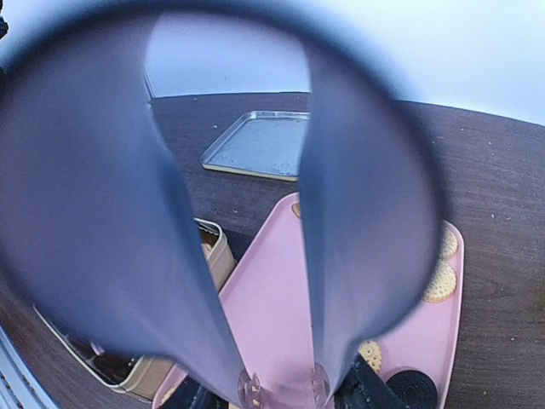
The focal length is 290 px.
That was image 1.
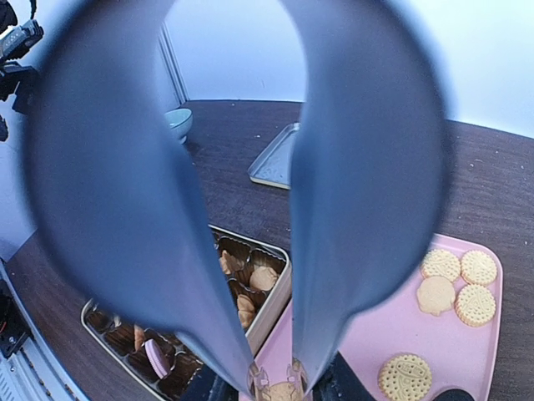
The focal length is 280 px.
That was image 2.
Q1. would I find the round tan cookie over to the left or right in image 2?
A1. right

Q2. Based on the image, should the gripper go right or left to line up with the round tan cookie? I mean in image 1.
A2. right

